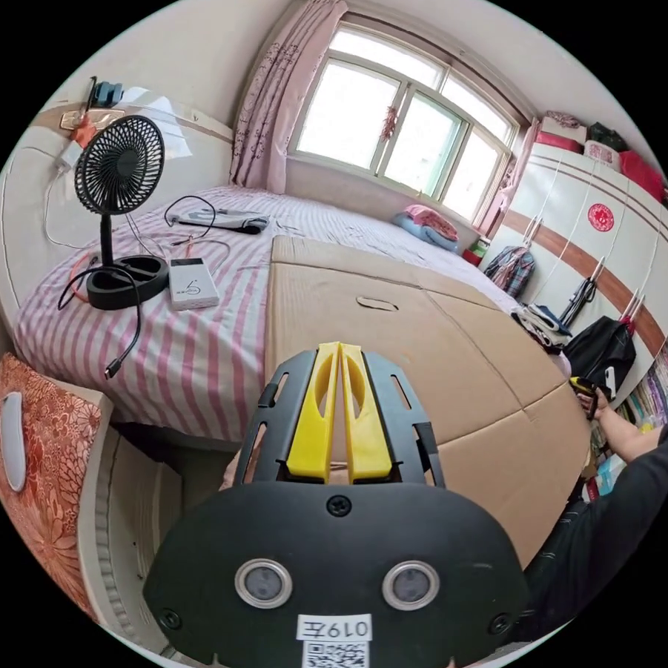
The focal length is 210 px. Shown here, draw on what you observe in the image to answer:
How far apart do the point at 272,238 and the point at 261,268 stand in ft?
0.964

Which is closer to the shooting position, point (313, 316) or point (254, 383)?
point (254, 383)

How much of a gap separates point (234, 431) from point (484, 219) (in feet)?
13.377

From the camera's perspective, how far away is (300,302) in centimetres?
42.6

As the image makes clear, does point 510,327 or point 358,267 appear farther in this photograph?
point 510,327

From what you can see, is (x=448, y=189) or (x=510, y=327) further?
(x=448, y=189)

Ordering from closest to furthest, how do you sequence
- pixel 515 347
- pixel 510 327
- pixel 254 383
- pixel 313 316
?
pixel 254 383, pixel 313 316, pixel 515 347, pixel 510 327

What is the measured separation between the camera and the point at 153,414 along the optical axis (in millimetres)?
259

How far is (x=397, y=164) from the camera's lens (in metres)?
2.117

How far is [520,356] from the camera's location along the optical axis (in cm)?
59.0

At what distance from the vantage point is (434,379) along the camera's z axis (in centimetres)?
35.7

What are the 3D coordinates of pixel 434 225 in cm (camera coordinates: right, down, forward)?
(111.8, -121.3, 200.1)

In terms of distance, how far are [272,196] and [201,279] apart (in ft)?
5.405

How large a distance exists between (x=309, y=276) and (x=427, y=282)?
54.4 centimetres

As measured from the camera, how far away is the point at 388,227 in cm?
189.0

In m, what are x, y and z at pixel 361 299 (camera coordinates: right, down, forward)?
(0.068, -0.086, 0.510)

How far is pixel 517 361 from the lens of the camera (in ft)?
1.803

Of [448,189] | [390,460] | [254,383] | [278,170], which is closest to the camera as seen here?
[390,460]

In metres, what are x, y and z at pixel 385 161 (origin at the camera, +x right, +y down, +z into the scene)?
(0.641, -2.177, 2.067)

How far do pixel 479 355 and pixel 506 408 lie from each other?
0.172 m

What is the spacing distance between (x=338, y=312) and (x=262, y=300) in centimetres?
15.8

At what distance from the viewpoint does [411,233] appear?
2.123m

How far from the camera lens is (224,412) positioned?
279 mm
